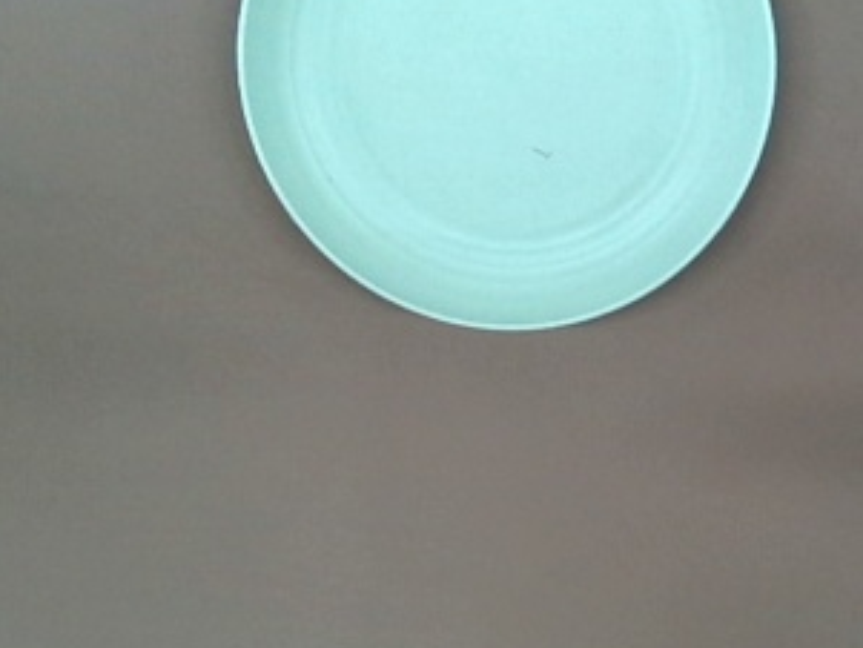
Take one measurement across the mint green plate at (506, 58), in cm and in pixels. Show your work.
Actual span ~ 23.0 cm
Edges: (236, 58), (775, 58)
Apparent span = 775 - 236 = 539 px
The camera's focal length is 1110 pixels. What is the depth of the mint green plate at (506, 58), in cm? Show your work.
Distance = focal length * actual span / apparent span = 1110 * 23.0 / 539 = 47.4 cm
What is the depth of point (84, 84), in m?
0.497
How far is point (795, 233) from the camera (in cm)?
50.8
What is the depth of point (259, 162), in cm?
50.5
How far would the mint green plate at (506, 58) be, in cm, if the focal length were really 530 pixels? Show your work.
Distance = focal length * actual span / apparent span = 530 * 23.0 / 539 = 22.6 cm
